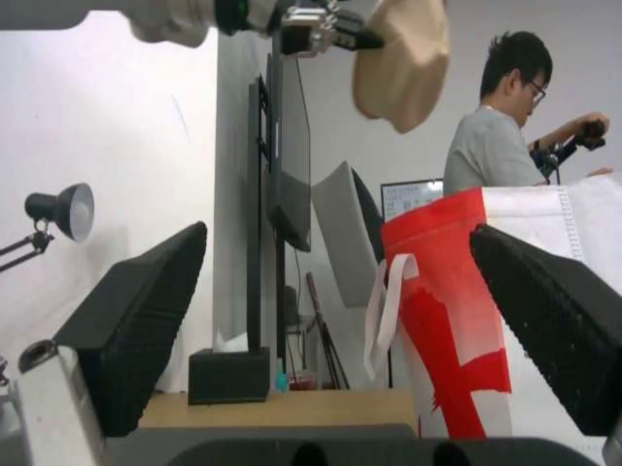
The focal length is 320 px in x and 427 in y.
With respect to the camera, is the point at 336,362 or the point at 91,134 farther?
the point at 336,362

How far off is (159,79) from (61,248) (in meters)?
0.53

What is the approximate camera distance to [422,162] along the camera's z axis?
2909 millimetres

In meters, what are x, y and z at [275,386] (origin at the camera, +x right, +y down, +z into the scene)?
(-0.148, 0.445, 1.225)

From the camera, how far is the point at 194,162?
1010 millimetres

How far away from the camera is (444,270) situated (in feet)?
1.04

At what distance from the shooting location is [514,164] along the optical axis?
94.5 centimetres

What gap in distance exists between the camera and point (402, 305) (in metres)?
0.36

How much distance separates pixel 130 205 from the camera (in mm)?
1012

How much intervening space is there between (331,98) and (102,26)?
2.32 m

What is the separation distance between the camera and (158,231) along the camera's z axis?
0.99 meters

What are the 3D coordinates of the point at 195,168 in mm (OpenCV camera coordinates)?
(-378, -159, 1008)

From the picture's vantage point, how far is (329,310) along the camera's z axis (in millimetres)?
3017

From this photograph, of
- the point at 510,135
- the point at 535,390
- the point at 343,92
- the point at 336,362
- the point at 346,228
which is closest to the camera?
the point at 535,390

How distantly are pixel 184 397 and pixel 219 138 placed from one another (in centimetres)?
61.1

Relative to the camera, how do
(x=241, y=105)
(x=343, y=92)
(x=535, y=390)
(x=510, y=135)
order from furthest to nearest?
(x=343, y=92)
(x=241, y=105)
(x=510, y=135)
(x=535, y=390)

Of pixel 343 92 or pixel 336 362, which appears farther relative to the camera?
pixel 343 92

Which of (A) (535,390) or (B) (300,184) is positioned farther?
(B) (300,184)

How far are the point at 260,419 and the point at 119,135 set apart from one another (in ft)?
2.78

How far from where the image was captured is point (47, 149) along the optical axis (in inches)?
41.81

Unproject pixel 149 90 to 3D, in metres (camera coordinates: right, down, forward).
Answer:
(-0.556, -0.366, 1.054)

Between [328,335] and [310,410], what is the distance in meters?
2.02

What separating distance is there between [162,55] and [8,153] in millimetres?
592
